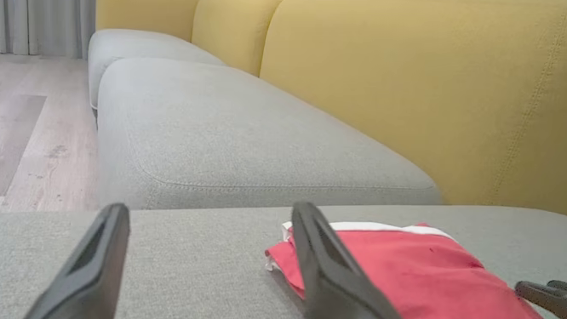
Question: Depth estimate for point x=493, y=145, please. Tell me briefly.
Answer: Somewhere near 30.6 in.

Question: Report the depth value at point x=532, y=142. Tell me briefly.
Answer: Roughly 29.8 in.

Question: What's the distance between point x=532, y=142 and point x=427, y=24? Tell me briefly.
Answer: It's about 12.9 in.

